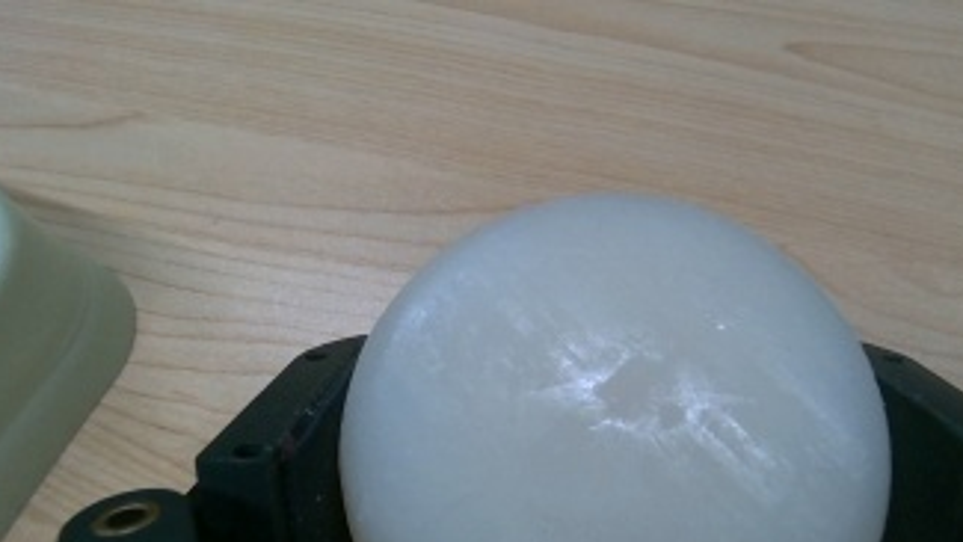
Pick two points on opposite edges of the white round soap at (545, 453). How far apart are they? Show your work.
Actual span ≈ 6.2 cm
Edge pixels: (342, 453), (887, 453)
Span in the image = 887 − 342 = 545 px
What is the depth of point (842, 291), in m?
0.135
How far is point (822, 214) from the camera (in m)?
0.143
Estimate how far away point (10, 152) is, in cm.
15.7
